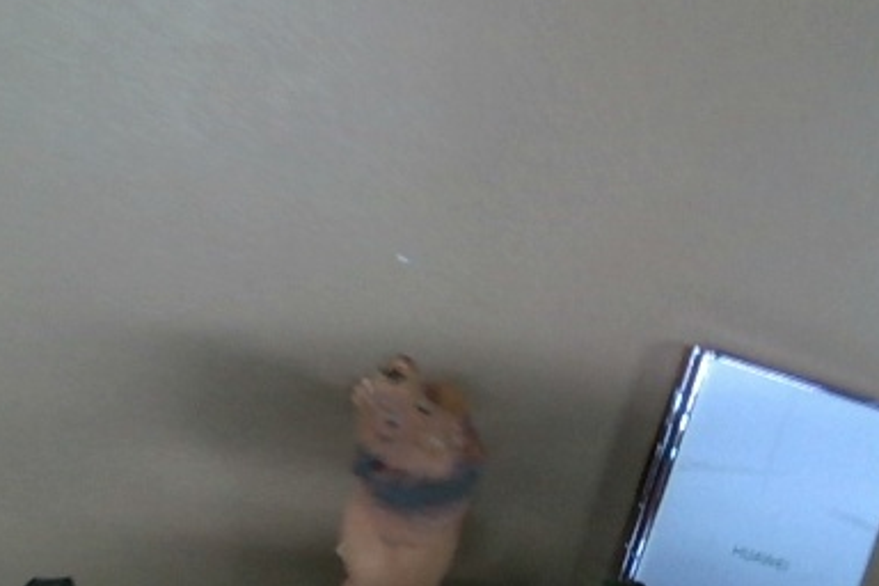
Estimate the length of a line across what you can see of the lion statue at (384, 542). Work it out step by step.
Real size ≈ 3.5 cm
Endpoints: (337, 538), (455, 550)
Apparent size = sqrt((455 - 337)^2 + (550 - 538)^2) = 119 px
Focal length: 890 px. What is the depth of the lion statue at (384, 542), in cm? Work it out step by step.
Depth = focal length * real size / apparent size = 890 * 3.5 / 119 = 26.2 cm
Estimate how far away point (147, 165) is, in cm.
26.2
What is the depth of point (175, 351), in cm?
26.9
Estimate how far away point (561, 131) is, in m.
0.267
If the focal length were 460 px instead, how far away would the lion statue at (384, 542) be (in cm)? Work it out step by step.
Depth = focal length * real size / apparent size = 460 * 3.5 / 119 = 13.5 cm
